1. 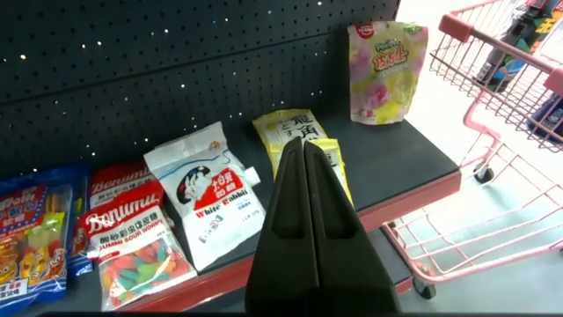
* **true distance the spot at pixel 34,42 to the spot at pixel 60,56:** 3.1 cm
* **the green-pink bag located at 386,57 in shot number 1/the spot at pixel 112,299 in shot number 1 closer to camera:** The spot at pixel 112,299 in shot number 1
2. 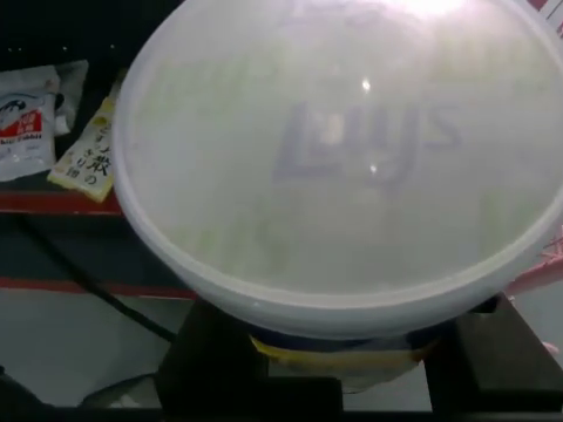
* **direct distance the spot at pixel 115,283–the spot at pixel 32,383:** 33.6 cm
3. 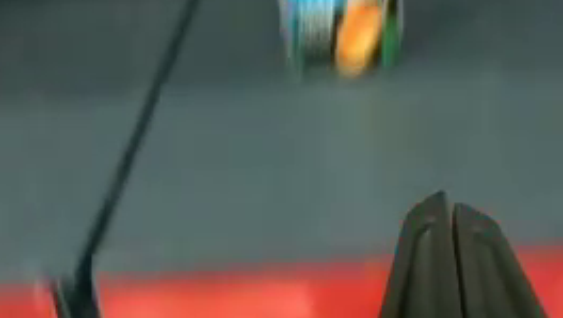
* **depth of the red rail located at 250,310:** 27.5 cm
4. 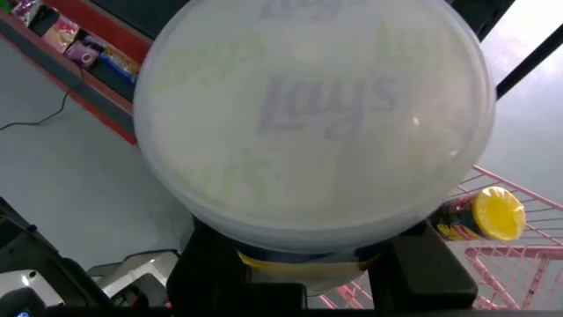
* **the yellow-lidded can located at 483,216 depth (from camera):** 38.0 cm
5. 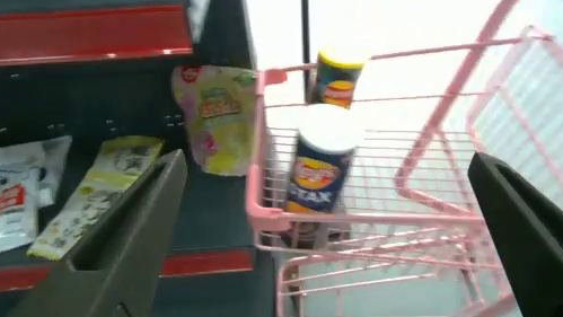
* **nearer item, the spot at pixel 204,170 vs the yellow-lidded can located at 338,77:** The yellow-lidded can located at 338,77
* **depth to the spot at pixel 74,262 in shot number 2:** 109.3 cm
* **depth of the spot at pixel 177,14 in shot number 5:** 33.6 cm
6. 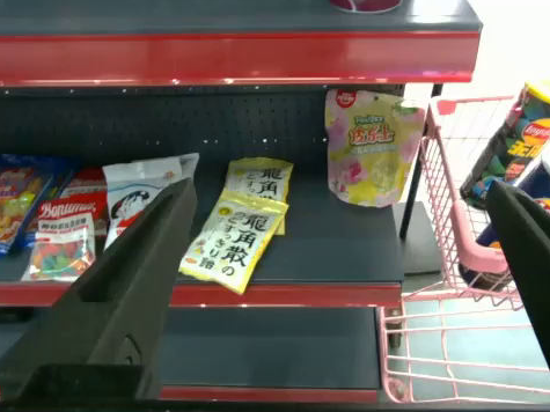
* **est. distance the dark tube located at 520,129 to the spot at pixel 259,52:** 36.2 cm
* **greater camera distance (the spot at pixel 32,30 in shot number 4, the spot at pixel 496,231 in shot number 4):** The spot at pixel 32,30 in shot number 4
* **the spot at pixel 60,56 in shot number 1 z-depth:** 42.3 cm
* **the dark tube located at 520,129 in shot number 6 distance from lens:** 46.5 cm
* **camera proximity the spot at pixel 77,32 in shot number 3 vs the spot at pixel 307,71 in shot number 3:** The spot at pixel 307,71 in shot number 3
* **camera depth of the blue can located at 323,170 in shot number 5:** 39.3 cm
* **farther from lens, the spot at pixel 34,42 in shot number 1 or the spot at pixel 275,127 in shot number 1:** The spot at pixel 275,127 in shot number 1
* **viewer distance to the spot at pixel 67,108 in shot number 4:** 134.2 cm
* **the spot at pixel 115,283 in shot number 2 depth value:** 104.9 cm
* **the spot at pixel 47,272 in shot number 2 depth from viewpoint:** 109.6 cm
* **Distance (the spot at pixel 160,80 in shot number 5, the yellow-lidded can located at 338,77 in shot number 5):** 39.0 cm
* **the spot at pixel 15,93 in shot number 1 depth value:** 42.9 cm
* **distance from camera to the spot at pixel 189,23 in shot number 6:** 32.4 cm
